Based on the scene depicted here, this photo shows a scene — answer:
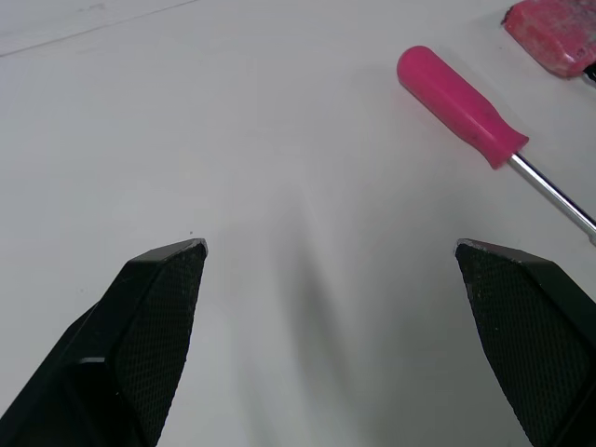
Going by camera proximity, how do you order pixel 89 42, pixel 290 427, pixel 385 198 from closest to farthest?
pixel 290 427, pixel 385 198, pixel 89 42

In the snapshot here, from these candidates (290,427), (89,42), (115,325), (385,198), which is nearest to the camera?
(115,325)

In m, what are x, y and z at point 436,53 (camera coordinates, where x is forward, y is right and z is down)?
(0.231, 0.087, -0.109)

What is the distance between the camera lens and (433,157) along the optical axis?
0.657 feet

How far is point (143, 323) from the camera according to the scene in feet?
0.207

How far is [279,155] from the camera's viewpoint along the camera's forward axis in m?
0.210

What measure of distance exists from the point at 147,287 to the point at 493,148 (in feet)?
0.615

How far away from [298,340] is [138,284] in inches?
4.41

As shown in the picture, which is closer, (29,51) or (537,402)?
(537,402)

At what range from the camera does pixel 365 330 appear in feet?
0.542

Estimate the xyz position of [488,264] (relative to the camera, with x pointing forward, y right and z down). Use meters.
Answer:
(0.083, 0.043, 0.009)

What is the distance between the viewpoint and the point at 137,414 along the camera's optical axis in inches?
2.41

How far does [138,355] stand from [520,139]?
20.2cm

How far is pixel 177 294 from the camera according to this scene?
79 mm

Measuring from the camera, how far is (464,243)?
0.097 metres

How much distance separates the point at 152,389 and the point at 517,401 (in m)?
0.070

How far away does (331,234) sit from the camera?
0.187m

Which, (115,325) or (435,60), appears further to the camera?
(435,60)

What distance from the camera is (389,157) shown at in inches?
7.96

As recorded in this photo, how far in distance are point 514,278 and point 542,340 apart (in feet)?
0.043

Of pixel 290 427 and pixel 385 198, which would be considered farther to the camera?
pixel 385 198

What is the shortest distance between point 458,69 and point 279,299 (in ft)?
0.582

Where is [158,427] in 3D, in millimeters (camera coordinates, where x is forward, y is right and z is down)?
(69, -27, 39)
